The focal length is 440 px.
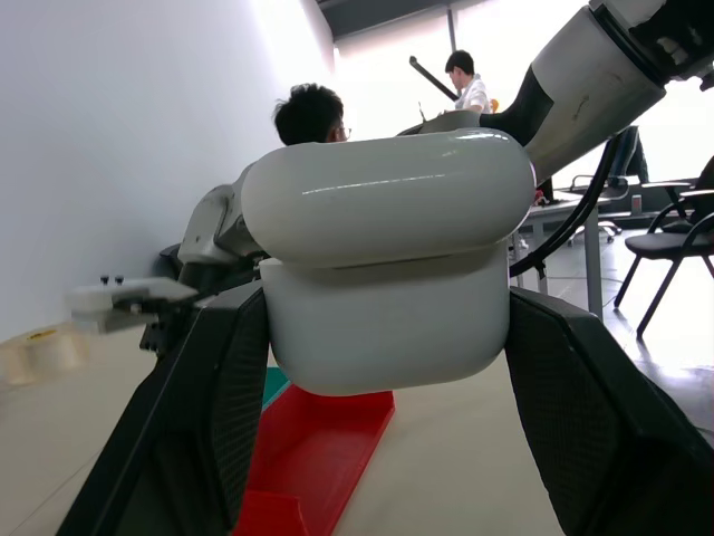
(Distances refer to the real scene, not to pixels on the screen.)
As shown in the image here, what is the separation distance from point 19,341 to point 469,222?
79.5 centimetres

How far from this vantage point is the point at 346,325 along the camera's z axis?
3.44 inches

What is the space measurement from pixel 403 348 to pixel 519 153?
0.140ft

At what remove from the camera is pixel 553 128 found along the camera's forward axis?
274 mm

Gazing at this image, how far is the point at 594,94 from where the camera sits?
0.25m

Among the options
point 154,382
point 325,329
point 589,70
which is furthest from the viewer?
point 589,70

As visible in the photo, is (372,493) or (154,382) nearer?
(154,382)

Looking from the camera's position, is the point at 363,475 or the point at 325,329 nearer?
the point at 325,329

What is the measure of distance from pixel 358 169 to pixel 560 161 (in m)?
0.26

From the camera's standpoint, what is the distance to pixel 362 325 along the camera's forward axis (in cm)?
8.8

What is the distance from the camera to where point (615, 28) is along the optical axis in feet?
0.77

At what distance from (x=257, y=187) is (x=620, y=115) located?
0.27 metres

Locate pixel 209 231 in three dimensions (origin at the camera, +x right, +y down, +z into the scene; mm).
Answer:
(-109, -28, 330)

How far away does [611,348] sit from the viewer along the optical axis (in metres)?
0.07

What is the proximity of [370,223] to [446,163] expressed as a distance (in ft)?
0.05

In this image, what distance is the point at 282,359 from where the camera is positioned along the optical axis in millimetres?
92

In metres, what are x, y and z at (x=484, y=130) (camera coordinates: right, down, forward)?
(0.024, -0.026, 0.081)

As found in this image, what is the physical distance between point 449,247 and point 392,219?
13 millimetres

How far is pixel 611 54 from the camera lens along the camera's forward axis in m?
0.24

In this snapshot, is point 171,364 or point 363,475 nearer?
point 171,364

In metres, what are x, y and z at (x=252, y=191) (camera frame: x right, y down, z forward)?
(-0.018, -0.013, 0.077)

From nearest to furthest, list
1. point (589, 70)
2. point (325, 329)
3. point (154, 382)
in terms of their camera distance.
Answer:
1. point (154, 382)
2. point (325, 329)
3. point (589, 70)

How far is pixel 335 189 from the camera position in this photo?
0.07 m
